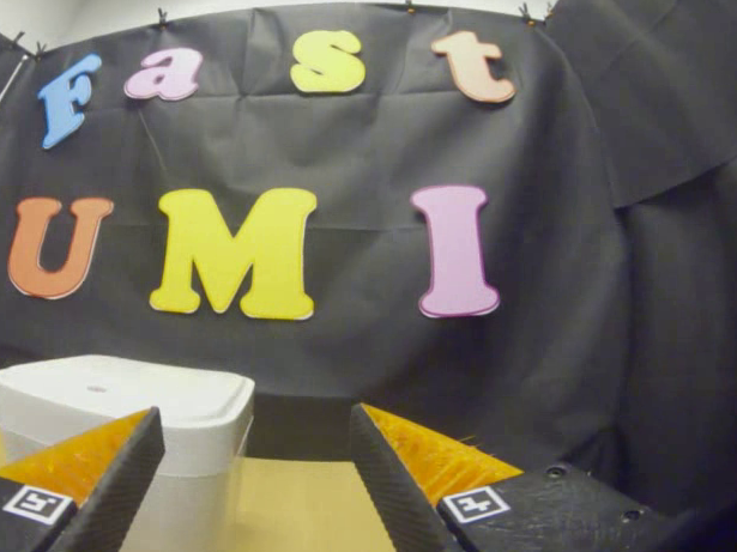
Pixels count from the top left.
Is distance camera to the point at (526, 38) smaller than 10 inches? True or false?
False.
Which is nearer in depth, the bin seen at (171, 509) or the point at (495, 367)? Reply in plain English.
For the bin seen at (171, 509) versus the point at (495, 367), closer to the camera is the bin seen at (171, 509).
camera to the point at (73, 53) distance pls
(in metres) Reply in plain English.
From where the picture was taken, the point at (73, 53) is about 0.809 metres away.
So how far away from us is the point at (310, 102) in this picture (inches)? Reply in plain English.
The distance between the lens and the point at (310, 102) is 31.9 inches.
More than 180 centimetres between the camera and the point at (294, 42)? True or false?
False.
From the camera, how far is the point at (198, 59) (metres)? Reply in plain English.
In camera coordinates, the point at (198, 59) has a depth of 0.821 metres.
